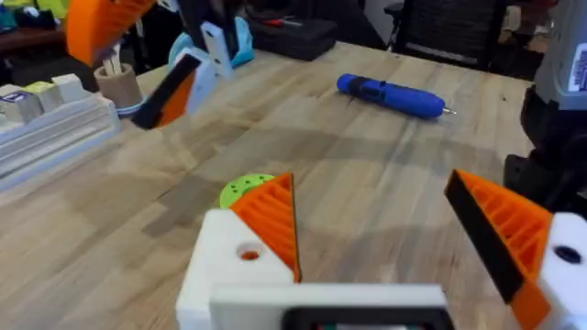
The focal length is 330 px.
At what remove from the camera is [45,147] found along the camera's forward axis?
17.85 inches

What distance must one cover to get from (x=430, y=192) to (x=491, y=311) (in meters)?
0.166

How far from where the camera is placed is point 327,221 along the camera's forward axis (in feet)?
1.295

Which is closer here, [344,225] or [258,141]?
[344,225]

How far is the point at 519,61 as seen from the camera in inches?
59.99

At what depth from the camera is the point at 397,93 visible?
60.7 cm

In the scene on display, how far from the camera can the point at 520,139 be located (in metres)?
0.569

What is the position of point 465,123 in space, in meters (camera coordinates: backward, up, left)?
(-0.605, 0.082, -0.316)

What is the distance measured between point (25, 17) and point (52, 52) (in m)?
1.531

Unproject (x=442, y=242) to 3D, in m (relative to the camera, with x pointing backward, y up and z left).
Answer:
(-0.378, -0.084, -0.171)

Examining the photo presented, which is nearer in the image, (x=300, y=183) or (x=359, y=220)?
(x=359, y=220)

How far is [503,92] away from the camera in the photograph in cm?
72.8

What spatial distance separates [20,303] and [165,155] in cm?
24.0

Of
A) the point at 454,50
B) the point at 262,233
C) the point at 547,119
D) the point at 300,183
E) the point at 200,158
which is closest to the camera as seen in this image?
the point at 262,233

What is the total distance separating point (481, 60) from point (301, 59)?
3.662 ft

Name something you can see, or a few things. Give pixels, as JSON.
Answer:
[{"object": "holder", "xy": [240, 188]}]

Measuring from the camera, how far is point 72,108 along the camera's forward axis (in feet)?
1.561

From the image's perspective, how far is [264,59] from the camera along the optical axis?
0.813 m
